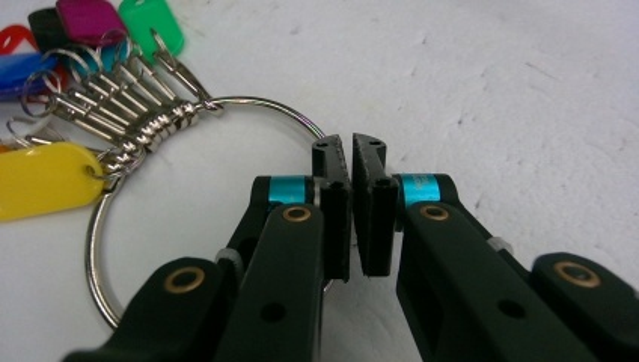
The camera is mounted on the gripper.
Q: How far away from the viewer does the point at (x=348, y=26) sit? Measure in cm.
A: Approximately 14.4 cm.
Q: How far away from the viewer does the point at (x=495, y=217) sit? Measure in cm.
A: Approximately 10.7 cm.
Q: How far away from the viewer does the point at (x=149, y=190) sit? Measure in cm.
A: Approximately 11.2 cm.
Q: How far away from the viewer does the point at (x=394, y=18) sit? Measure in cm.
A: Approximately 14.6 cm.
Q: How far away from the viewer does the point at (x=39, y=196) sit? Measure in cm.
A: Approximately 10.6 cm.
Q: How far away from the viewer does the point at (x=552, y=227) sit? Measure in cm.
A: Approximately 10.5 cm.
